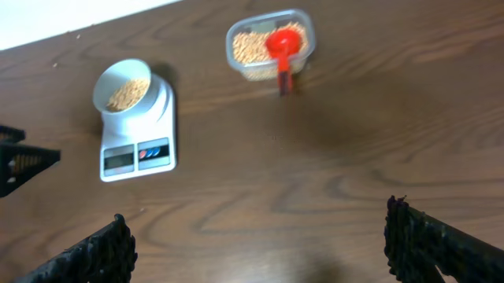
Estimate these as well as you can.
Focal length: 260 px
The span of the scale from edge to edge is 145 mm.
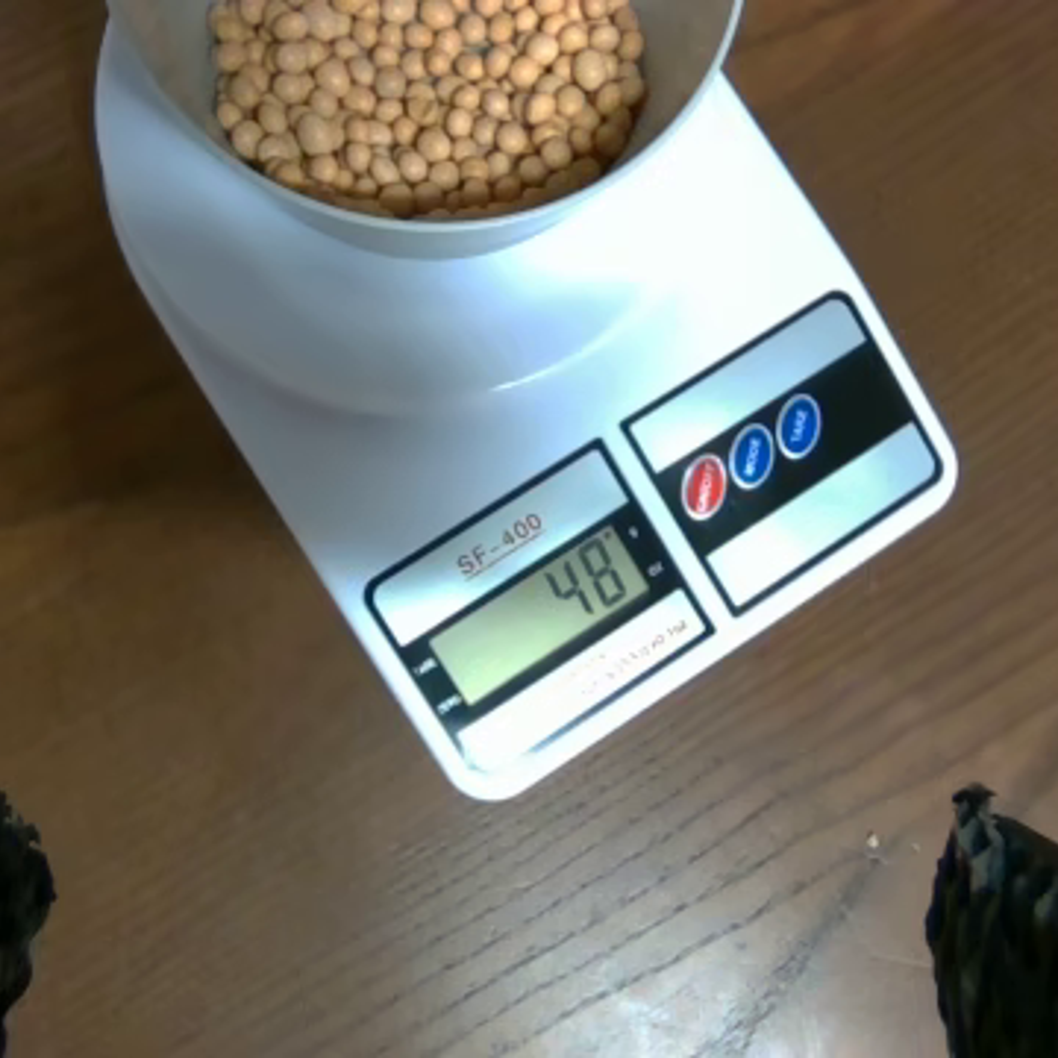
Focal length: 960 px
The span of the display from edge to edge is 18 mm.
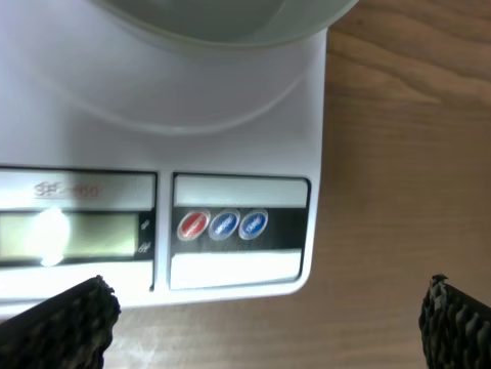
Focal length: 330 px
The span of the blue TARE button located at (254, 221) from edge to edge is 13 mm.
